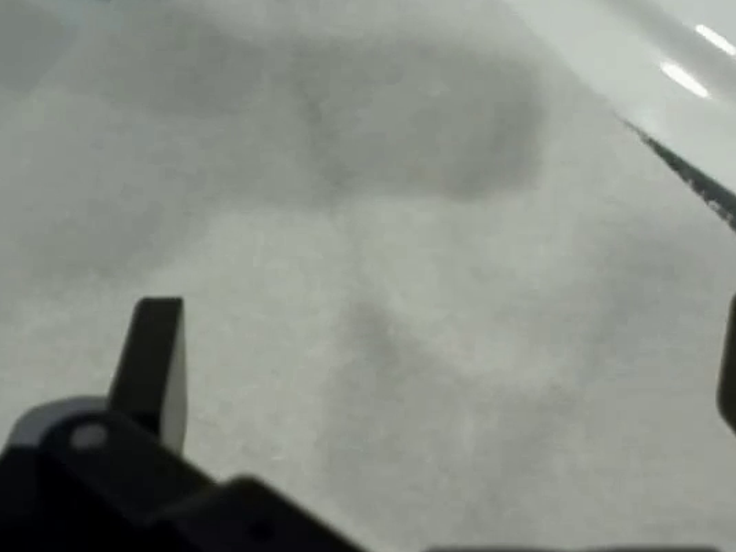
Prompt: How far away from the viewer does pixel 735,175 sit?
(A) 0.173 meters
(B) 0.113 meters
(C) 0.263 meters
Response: C

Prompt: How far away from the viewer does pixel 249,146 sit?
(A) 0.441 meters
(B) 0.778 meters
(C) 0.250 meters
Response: C

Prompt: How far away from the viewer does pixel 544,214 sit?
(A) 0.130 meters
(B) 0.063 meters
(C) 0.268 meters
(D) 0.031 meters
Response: C

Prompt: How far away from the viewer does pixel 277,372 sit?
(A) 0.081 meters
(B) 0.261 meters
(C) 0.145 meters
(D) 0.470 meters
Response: B

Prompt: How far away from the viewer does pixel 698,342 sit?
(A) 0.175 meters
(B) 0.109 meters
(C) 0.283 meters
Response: C

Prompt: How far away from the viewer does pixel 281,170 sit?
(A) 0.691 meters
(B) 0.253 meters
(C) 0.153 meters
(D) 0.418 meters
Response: B

